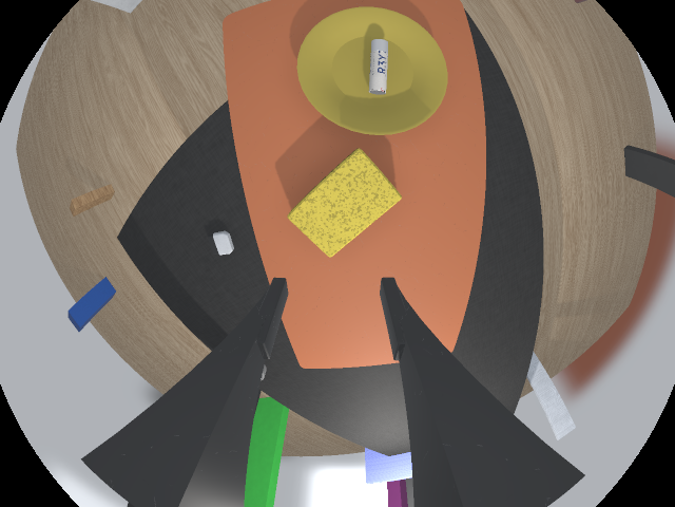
depth offset the plug at (220, 243) relative to the battery at (379, 67)	112 mm.
depth offset the surface at (270, 418) relative to the surface at (331, 174)	1582 mm.
the surface at (527, 157) distance from lens	220 mm.
measured distance the plug at (220, 243) to the sponge at (344, 203)	180 mm.
the plate at (348, 71) distance from viewpoint	189 mm.
viewer distance to the sponge at (344, 203)	237 mm.
depth of the surface at (480, 130)	212 mm.
